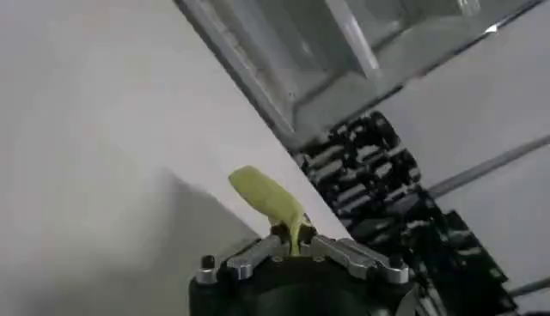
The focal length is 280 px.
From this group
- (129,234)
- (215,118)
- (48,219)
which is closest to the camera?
(48,219)

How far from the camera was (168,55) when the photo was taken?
14.24 inches

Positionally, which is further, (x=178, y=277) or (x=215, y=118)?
(x=215, y=118)

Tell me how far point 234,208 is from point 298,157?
1.150 metres

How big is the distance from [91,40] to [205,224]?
0.190 metres

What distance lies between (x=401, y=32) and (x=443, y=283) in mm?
1427

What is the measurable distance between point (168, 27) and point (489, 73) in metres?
1.746

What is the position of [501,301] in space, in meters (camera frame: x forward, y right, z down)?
(1.547, 1.238, 0.769)

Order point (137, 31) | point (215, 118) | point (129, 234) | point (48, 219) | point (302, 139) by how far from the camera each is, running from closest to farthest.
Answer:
point (48, 219), point (129, 234), point (137, 31), point (215, 118), point (302, 139)

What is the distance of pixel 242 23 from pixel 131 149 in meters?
1.163

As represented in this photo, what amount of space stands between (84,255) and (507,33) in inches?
76.10

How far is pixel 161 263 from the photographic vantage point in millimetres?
193

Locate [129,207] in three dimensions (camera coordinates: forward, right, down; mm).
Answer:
(191, -99, 31)

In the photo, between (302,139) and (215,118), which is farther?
(302,139)

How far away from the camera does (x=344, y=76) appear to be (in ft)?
4.154

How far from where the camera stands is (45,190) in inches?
5.92

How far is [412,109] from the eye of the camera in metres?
1.624

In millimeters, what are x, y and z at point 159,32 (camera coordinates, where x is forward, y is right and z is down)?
(375, -155, -173)

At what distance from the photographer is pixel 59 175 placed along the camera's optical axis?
16.1cm

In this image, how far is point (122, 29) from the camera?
298 millimetres

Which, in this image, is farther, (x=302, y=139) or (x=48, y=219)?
(x=302, y=139)

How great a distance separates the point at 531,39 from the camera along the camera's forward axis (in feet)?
4.729

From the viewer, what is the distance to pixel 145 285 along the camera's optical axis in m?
0.175
